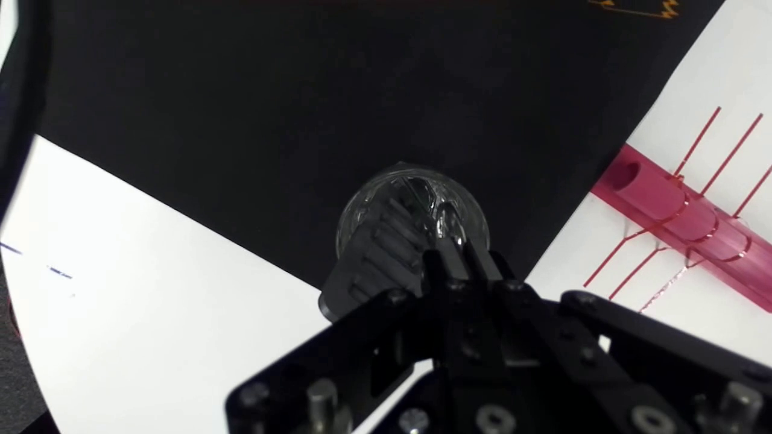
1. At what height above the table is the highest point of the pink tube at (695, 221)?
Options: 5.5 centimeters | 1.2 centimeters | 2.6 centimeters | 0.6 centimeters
2.6 centimeters
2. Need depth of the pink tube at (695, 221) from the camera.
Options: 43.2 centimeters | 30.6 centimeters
30.6 centimeters
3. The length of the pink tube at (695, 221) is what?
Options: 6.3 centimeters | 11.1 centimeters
11.1 centimeters
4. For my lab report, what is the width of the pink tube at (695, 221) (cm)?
2.8 centimeters
